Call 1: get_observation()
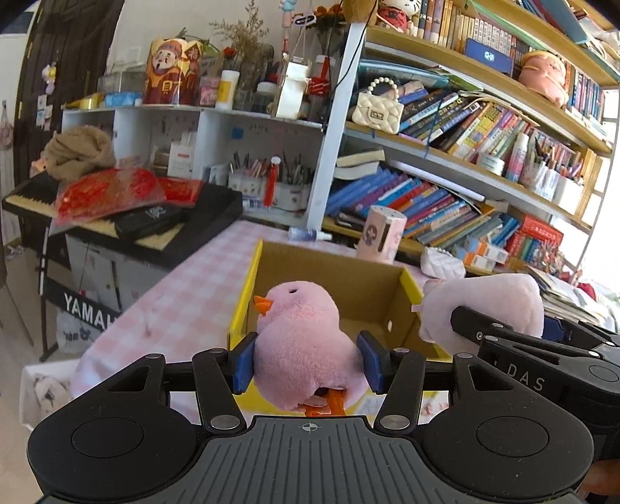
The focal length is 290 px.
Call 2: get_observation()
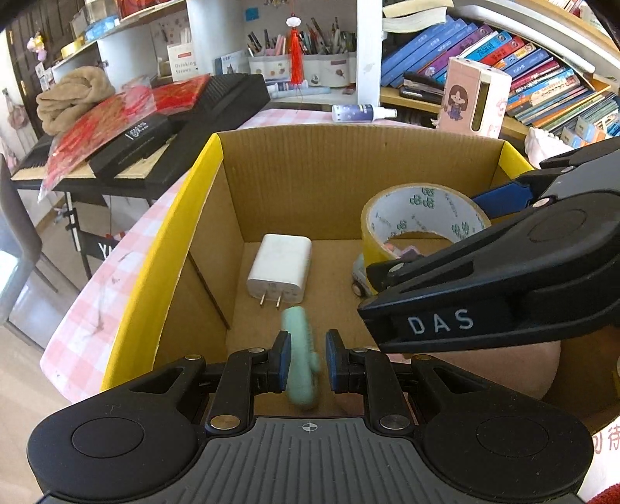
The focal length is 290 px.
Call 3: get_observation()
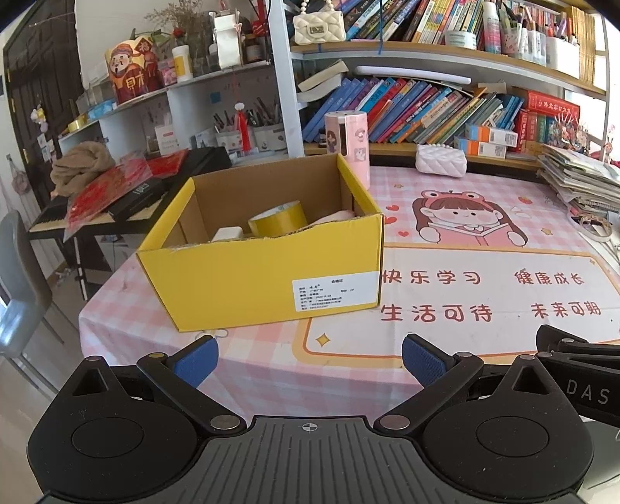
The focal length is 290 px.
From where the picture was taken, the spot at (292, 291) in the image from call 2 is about 218 mm away.
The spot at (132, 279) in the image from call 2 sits 254 mm from the camera.
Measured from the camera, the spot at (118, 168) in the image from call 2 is 375 mm away.
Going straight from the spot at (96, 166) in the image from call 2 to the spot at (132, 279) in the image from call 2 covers 261 mm.
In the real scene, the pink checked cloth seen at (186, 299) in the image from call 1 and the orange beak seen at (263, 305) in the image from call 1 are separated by 350 mm, point to point.
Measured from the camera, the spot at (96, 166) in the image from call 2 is 353 mm away.
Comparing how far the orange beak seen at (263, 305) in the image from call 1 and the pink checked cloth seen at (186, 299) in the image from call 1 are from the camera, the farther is the pink checked cloth.
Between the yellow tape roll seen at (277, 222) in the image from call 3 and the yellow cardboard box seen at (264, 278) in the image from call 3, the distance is 126 mm.
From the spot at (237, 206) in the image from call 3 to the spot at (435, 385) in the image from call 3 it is 425 mm.
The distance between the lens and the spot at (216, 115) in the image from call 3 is 873 mm.
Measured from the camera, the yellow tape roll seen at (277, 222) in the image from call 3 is 380 mm away.
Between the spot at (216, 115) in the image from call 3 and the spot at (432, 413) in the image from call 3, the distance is 1055 mm.
